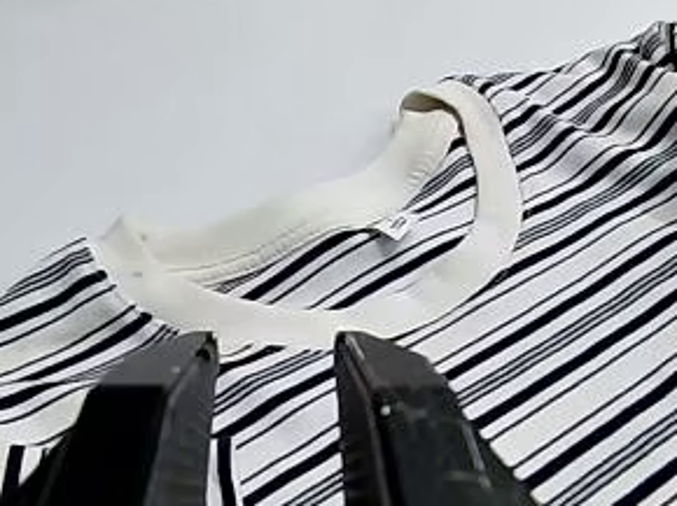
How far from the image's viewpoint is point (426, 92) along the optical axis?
0.29 meters

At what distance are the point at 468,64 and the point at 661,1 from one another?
0.412ft

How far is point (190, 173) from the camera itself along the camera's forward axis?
283 mm

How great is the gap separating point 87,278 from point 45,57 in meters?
0.18

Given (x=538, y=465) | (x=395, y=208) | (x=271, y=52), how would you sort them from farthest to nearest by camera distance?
(x=271, y=52) → (x=395, y=208) → (x=538, y=465)

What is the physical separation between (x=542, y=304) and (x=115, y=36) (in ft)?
0.85

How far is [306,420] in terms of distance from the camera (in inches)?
7.58

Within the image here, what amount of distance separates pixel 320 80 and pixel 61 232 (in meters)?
0.14

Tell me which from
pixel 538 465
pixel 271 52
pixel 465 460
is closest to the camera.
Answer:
pixel 465 460

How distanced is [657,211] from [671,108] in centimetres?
5.4

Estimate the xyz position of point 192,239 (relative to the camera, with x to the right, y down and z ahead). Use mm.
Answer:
(-50, -5, 238)

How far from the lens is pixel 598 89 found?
31.3 cm

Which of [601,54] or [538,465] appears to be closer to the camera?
[538,465]

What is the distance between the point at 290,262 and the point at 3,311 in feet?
0.31

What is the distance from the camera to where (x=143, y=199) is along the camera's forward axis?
27.1 centimetres

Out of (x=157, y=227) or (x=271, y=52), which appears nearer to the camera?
(x=157, y=227)

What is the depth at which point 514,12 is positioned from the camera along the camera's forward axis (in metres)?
0.39

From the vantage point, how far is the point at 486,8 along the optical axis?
1.287 ft

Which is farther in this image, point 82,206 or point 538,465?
point 82,206

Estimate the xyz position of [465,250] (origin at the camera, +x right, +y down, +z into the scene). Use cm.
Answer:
(4.3, 0.0, 24.3)

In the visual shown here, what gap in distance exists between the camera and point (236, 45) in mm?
361

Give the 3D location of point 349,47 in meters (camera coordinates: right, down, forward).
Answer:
(0.004, -0.100, 0.359)

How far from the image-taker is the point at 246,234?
24.3 cm
